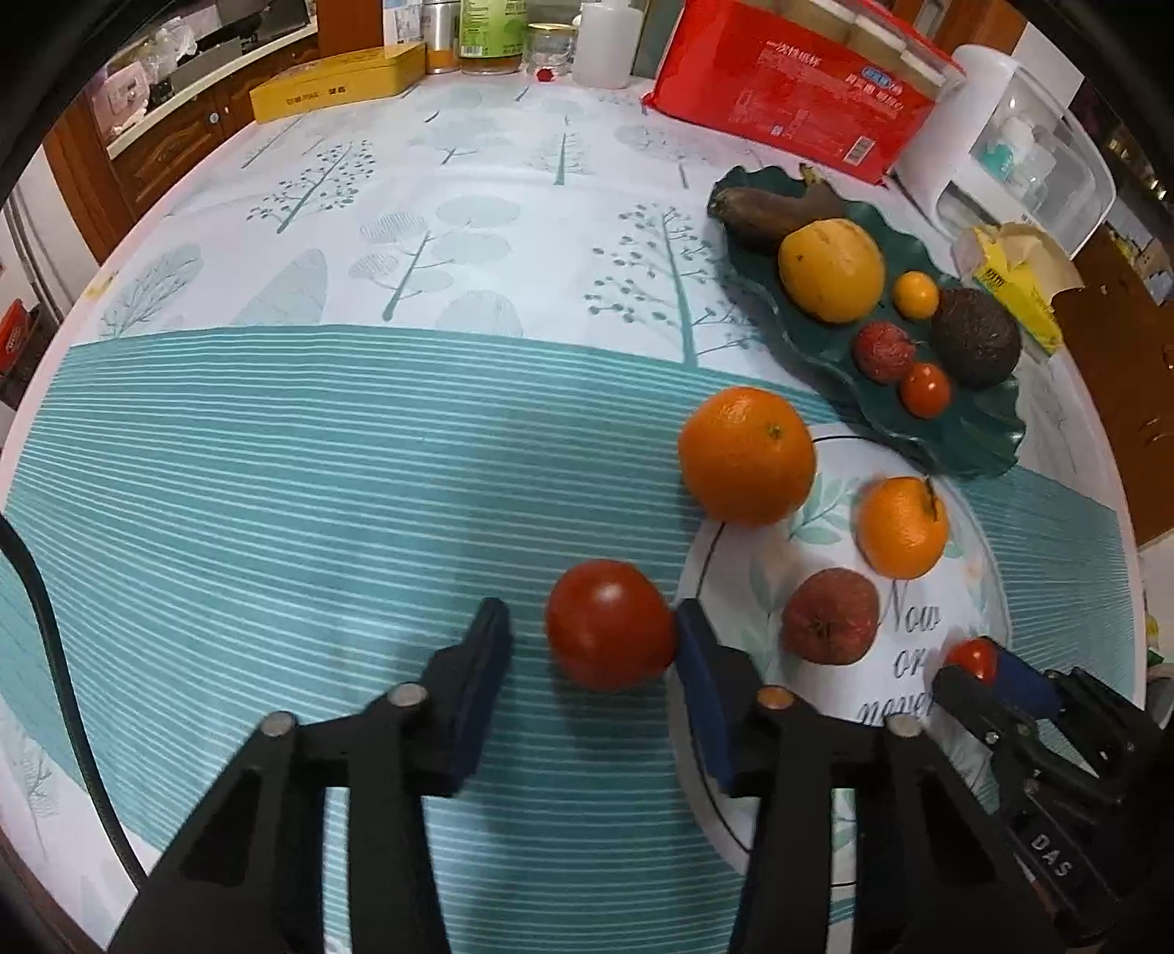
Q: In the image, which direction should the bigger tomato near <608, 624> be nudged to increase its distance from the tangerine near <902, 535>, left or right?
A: left
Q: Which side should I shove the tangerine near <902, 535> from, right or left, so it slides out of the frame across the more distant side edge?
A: right
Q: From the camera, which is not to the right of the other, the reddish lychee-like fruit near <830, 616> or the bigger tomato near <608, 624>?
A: the bigger tomato
